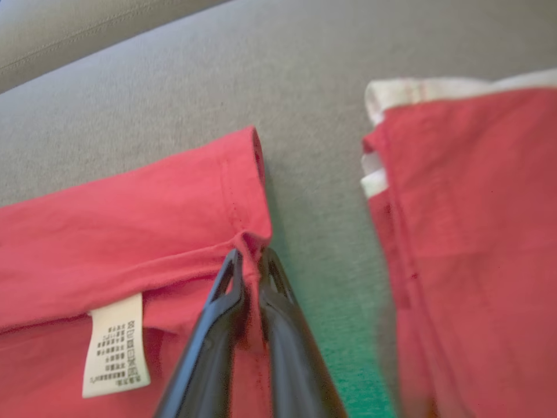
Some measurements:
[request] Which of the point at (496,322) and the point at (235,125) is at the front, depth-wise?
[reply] The point at (496,322).
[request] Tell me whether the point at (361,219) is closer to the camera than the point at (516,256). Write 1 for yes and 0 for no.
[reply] 0
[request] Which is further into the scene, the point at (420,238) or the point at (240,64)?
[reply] The point at (240,64).
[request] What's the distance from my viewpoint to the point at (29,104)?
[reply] Around 9.6 inches.
